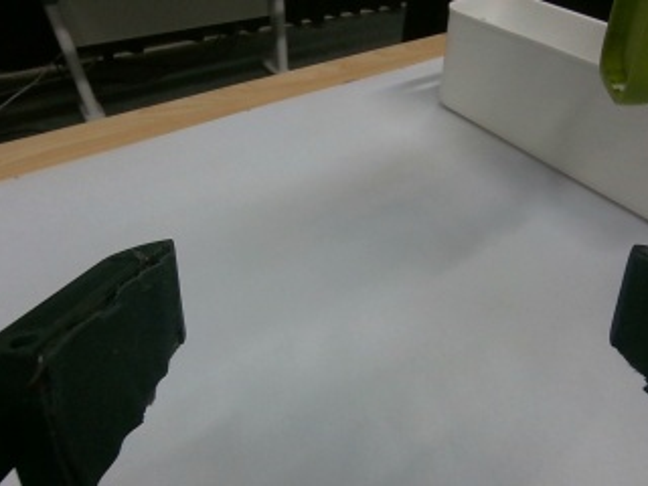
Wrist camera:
Input: Compute the depth of the case located at (640,47) in camera coordinates. (Unit: cm) Just the number.
Output: 16.3
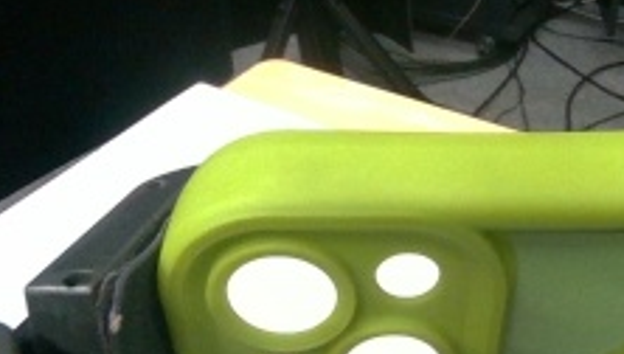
Input: Compute the depth of the lime-green phone case located at (473,324) in camera coordinates. (Unit: cm) Just the number.
Output: 7.2
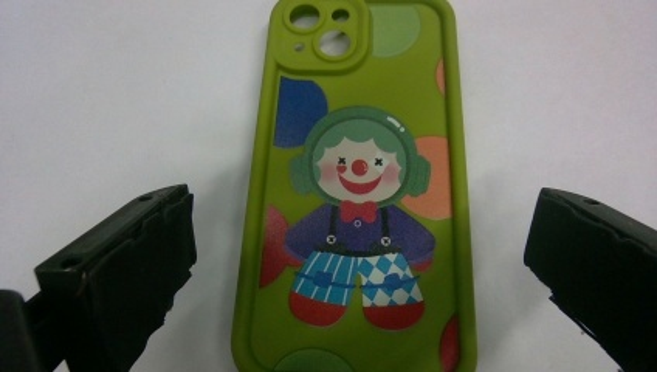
Input: Compute the depth of the spot at (116,197) in camera coordinates. (Unit: cm) Just the number.
Output: 13.2
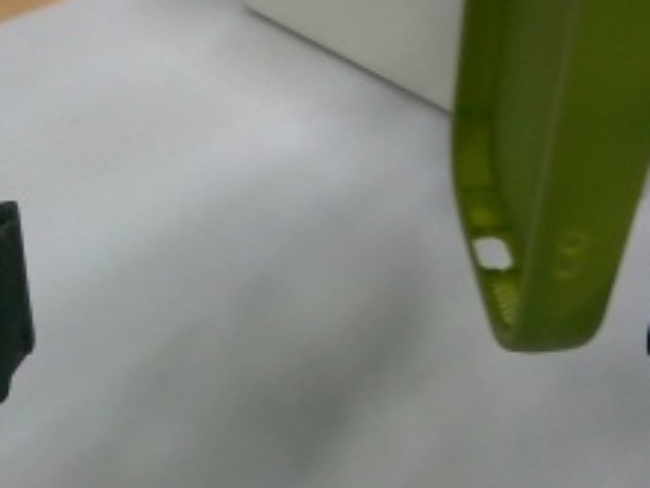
Input: Compute the depth of the green phone case located at (574,119) in camera coordinates. (Unit: cm) Just the number.
Output: 8.9
